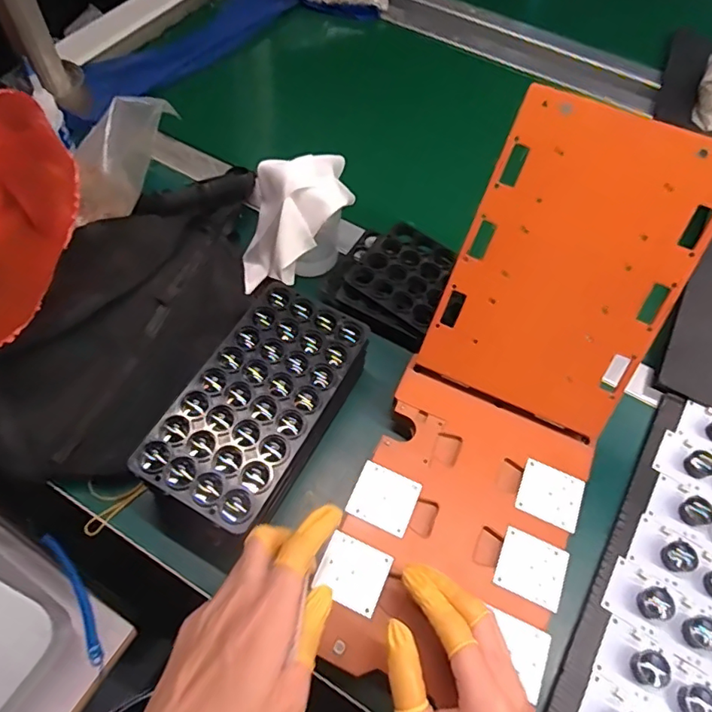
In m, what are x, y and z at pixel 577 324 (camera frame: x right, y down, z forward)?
(0.173, -0.025, 0.415)

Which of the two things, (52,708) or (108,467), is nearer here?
(108,467)

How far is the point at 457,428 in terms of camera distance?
445 millimetres

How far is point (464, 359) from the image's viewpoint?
1.458ft

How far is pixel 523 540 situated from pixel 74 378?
397 mm

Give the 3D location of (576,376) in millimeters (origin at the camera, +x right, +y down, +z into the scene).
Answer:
(174, 16, 420)

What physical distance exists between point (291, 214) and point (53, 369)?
0.824ft

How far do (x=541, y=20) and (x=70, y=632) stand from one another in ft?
4.42

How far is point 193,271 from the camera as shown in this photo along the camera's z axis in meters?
0.51

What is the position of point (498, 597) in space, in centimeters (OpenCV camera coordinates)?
(10.1, 17.3, 38.0)

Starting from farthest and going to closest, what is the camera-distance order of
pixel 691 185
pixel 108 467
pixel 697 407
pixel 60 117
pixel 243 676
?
pixel 60 117 > pixel 697 407 > pixel 108 467 > pixel 691 185 > pixel 243 676

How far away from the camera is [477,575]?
0.39 metres

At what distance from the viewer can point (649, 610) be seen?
0.41m

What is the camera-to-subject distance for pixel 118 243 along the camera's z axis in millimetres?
516

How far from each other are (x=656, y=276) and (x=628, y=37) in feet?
3.23

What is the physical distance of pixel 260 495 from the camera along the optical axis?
0.37m

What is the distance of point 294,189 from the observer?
45.5cm

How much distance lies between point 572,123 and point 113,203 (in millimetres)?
437

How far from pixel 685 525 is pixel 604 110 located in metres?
0.34

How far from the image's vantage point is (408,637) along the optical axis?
0.32m

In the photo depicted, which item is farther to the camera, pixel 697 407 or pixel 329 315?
pixel 697 407

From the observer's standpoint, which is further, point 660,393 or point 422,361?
point 660,393

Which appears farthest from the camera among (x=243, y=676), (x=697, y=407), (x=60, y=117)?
(x=60, y=117)
